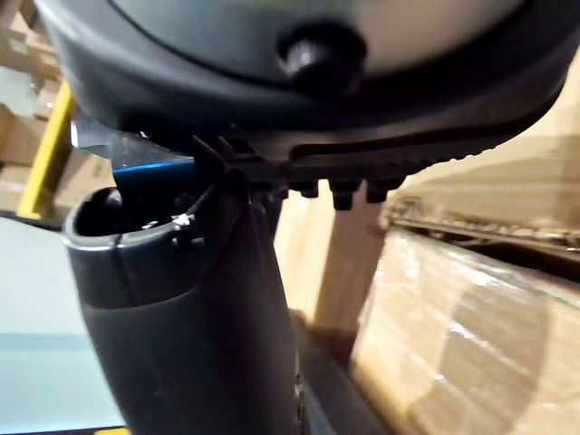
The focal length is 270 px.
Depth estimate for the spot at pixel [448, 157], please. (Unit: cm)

Approx. 6.7 cm

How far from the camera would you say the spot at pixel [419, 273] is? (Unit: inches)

Approx. 6.1 in

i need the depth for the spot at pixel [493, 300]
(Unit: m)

Approx. 0.121 m

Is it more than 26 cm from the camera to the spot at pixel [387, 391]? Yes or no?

No

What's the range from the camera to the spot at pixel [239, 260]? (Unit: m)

Approx. 0.062 m

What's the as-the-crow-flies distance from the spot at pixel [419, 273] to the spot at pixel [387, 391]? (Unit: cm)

Approx. 7.4 cm

